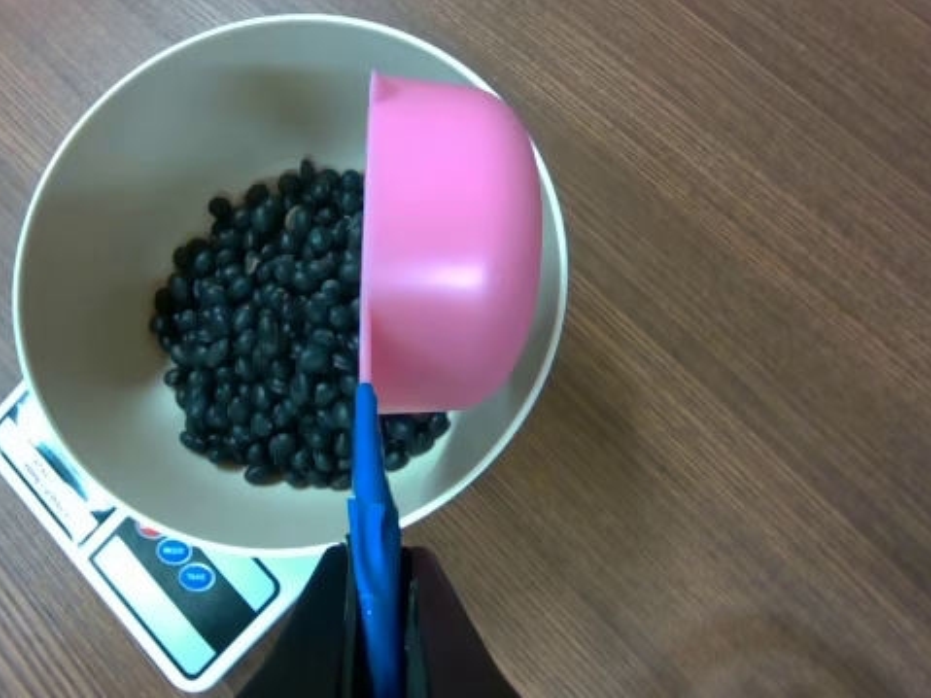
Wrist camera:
Input: is the pink scoop thinner than 2 inches across
Write 1 for yes and 0 for no.
Output: 1
Input: What would the pink scoop measure tip to tip? Round it. Reply in plain English.
Output: 3 inches end to end.
Input: Could you estimate how far the bowl is from the camera? Round it. Reply in plain English.
Output: 8 inches from the camera.
